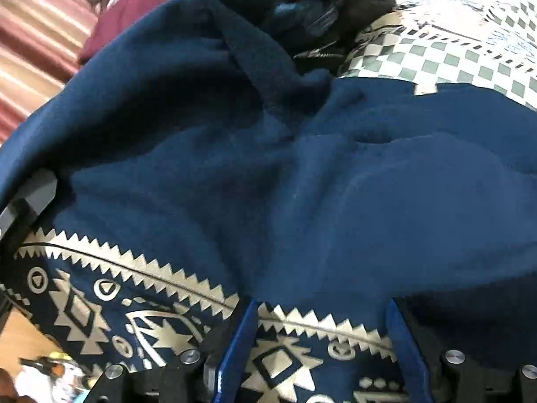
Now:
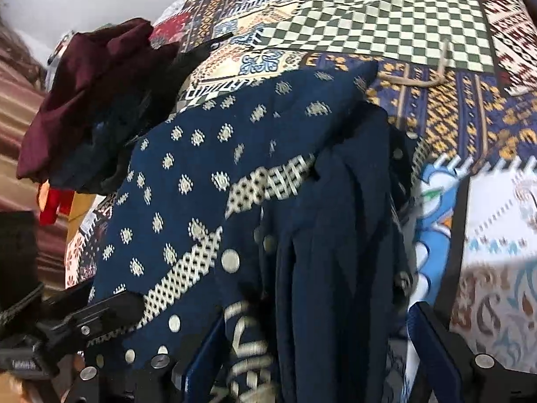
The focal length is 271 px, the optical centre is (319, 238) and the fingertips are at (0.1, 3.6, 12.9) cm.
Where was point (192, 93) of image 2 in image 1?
[414, 33]
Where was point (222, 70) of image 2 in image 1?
[459, 27]
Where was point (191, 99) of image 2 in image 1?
[413, 39]
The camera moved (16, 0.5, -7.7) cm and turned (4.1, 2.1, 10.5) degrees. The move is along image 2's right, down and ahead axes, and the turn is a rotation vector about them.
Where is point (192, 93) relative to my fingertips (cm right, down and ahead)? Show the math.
Same point in image 1: (414, 33)
Lens distortion: too large to triangulate
Depth by eye: about 24.6 cm
Right of the camera: about -14.0 cm
Down from the camera: about -16.1 cm
Offset = (right, down, depth) - fingertips = (-14.0, -16.1, 24.6) - (0.1, 3.6, 12.9) = (-14.1, -19.7, 11.7) cm
Would closing now pinch that exact spot? no
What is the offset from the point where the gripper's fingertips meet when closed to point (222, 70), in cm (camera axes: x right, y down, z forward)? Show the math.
Same point in image 1: (459, 27)
Lens distortion: too large to triangulate
Depth by eye: about 23.7 cm
Right of the camera: about -10.4 cm
Down from the camera: about -18.1 cm
Offset = (right, down, depth) - fingertips = (-10.4, -18.1, 23.7) - (0.1, 3.6, 12.9) = (-10.5, -21.7, 10.8) cm
Would closing now pinch that exact spot? no
